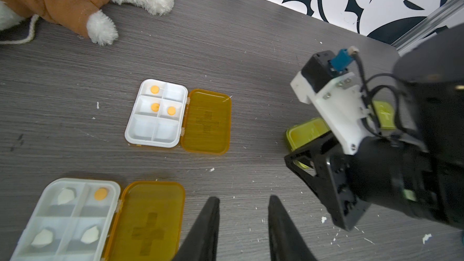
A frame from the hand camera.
> Along the gripper's pointing direction, would the open amber pillbox located at (x=106, y=228) lie beyond a 0.11 metres advance?
No
> Which direction and how far sideways to align the fingertips with the open amber pillbox located at (x=106, y=228)? No need to be exact.
Left by 0.14 metres
> vertical gripper-frame offset to the open amber pillbox located at (x=106, y=228)? No need to be exact.
Down by 0.10 metres
